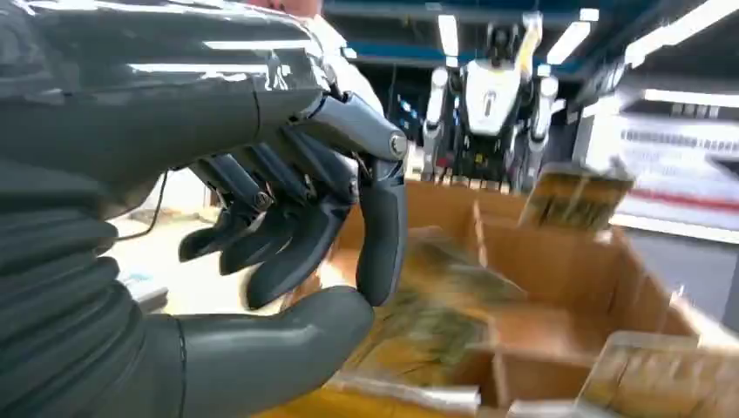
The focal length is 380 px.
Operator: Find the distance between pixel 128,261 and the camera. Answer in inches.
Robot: 15.7
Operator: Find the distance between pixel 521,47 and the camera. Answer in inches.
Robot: 74.2
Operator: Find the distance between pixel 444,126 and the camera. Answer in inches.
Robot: 84.3
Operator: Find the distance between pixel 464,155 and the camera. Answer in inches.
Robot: 83.4
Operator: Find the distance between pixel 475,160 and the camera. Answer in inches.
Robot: 83.0
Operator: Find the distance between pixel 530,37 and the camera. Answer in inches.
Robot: 71.8
